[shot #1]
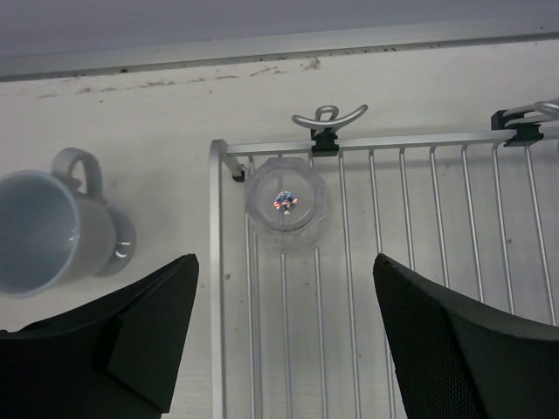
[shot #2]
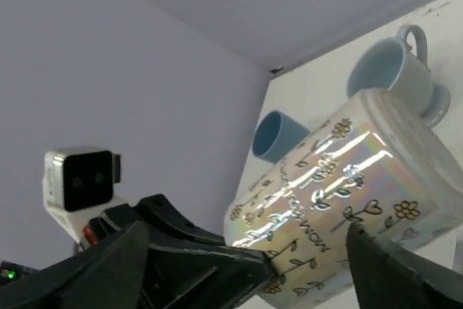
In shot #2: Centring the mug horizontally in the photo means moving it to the left.
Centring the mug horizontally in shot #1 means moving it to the right.
